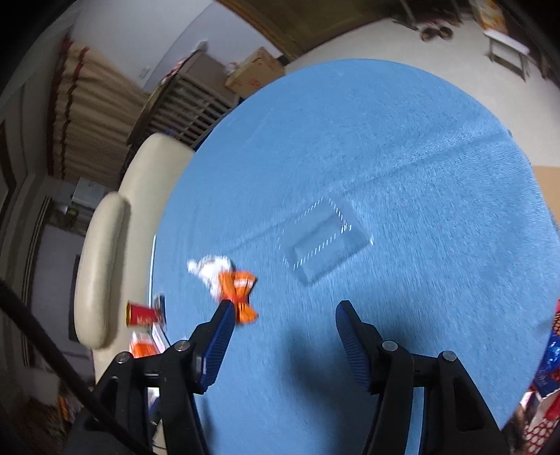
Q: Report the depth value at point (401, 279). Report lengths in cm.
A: 16
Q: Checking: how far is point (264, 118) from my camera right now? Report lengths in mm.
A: 376
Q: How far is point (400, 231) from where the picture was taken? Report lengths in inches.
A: 7
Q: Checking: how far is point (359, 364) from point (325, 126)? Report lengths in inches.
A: 11
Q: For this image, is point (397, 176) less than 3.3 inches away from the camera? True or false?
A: false
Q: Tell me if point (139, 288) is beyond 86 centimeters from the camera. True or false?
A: false
